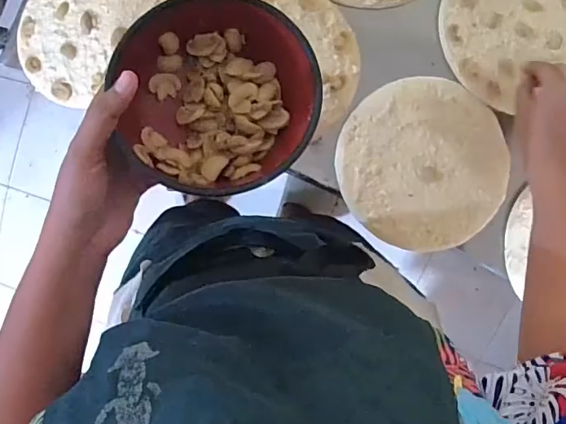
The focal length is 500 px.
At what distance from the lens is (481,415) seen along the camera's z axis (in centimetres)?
21.8

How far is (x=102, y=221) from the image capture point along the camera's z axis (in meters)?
0.322

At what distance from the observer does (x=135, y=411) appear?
0.195 m

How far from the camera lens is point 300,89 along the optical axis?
1.177 feet

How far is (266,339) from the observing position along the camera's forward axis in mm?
239

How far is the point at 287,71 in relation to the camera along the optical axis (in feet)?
1.232

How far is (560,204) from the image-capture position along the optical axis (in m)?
0.407

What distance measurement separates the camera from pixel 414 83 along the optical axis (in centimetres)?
54.3
